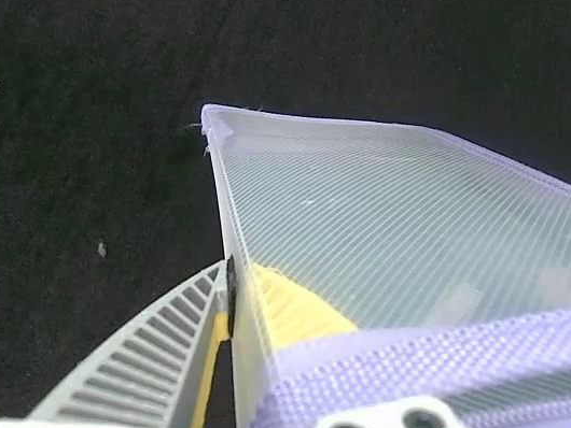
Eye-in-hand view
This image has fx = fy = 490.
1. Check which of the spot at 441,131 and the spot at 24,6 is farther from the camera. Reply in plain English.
That's the spot at 441,131.
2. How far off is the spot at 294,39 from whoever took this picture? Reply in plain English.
It's roughly 28.2 cm from the lens.
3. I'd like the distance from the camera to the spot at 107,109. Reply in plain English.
Around 27.0 cm.
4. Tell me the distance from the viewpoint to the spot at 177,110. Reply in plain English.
It's roughly 27.5 cm from the lens.
